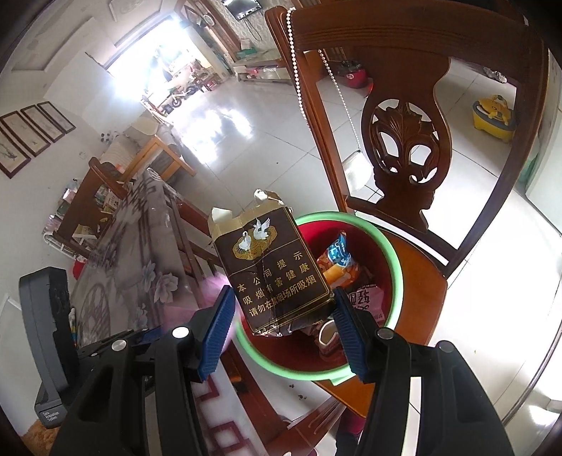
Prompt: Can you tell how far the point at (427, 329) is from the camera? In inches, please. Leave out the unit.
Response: 14.7

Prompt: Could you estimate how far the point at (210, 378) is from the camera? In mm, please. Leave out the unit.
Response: 213

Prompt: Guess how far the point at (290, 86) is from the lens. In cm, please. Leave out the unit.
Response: 220.4

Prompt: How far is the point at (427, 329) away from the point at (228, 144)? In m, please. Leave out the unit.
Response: 2.205

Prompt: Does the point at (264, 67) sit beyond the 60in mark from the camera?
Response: Yes

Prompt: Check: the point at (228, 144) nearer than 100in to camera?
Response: Yes

